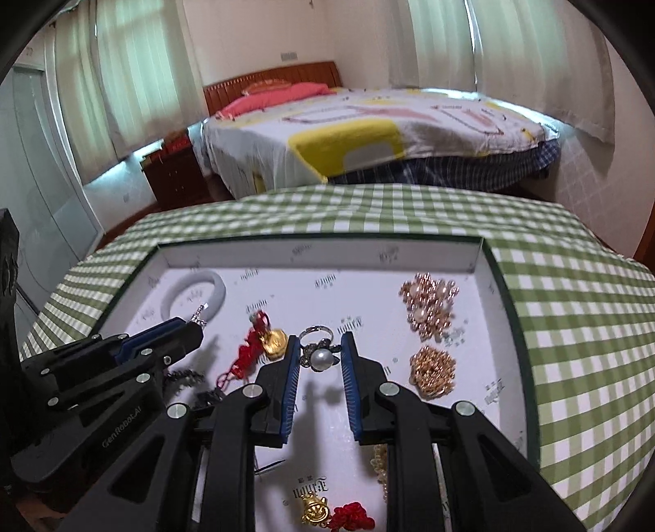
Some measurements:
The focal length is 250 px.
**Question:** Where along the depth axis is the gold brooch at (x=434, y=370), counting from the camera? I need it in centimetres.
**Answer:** 12.6

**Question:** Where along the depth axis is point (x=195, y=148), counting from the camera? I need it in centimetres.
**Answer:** 178.0

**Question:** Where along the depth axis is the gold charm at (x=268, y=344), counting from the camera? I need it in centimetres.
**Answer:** 16.2

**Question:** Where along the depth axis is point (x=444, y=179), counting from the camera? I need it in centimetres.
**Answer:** 50.7

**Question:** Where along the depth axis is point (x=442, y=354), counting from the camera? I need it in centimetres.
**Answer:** 13.1

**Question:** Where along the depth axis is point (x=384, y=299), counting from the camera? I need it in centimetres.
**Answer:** 18.0

